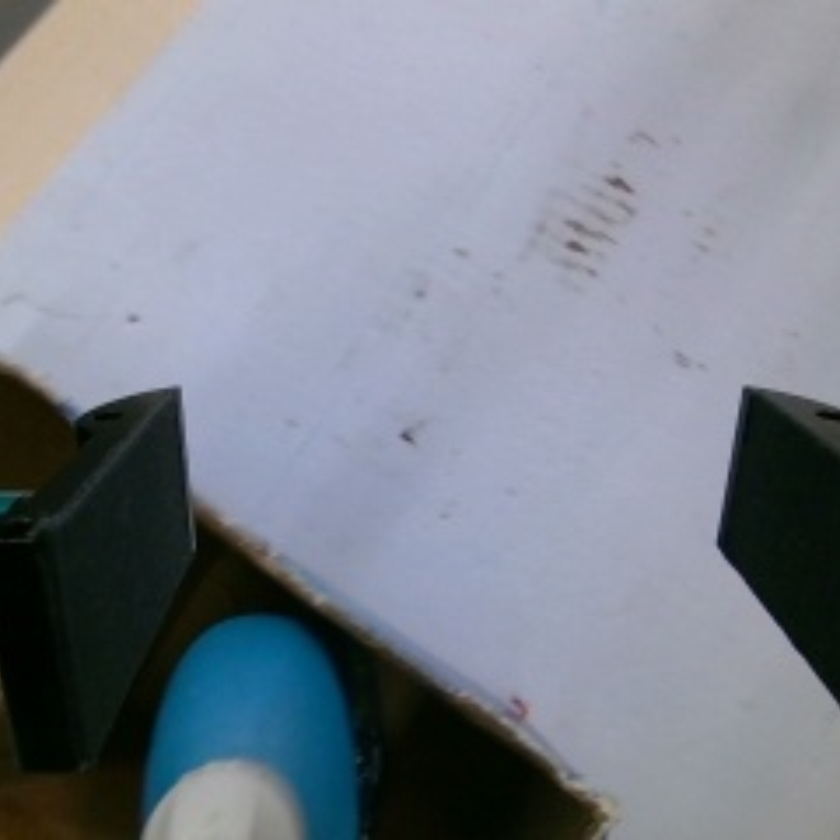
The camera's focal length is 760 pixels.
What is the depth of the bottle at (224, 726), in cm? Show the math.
Physical span ≈ 4.7 cm
Edges: (155, 726), (351, 726)
Span in the image = 351 - 155 = 196 px
Depth = focal length × physical span / span in the image = 760 × 4.7 / 196 = 18.2 cm
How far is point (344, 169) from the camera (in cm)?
41.5
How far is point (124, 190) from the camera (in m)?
0.41
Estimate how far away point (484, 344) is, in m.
0.39
